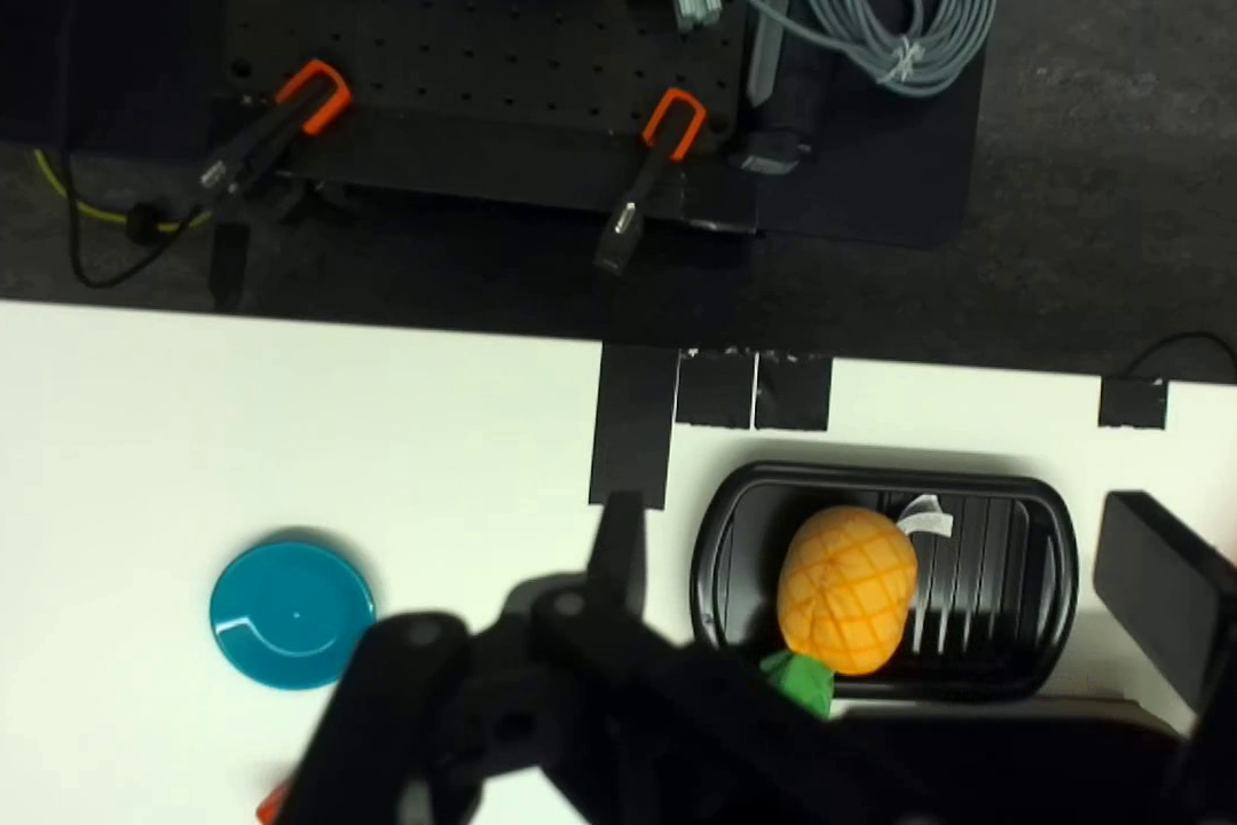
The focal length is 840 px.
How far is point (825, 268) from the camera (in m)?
1.341
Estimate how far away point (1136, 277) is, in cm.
138.7
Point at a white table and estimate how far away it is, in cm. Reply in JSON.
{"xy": [450, 447], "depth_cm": 53.8}
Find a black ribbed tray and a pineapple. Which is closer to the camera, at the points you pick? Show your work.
Black ribbed tray: pixel (1057, 572), depth ≈ 55.5 cm
Pineapple: pixel (845, 590), depth ≈ 48.1 cm
Depths: 48.1 < 55.5
Answer: pineapple
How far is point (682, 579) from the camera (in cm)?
55.7
